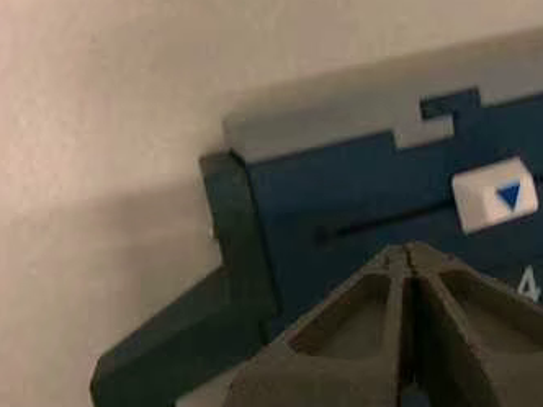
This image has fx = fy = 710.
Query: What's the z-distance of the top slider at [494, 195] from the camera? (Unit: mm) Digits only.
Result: 166
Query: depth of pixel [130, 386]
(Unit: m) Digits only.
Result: 0.17
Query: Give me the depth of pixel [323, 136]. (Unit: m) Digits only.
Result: 0.17
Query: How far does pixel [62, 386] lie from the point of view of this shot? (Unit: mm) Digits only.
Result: 257
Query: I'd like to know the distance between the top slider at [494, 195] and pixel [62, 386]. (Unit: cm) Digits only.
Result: 17
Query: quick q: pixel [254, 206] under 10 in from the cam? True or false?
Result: true
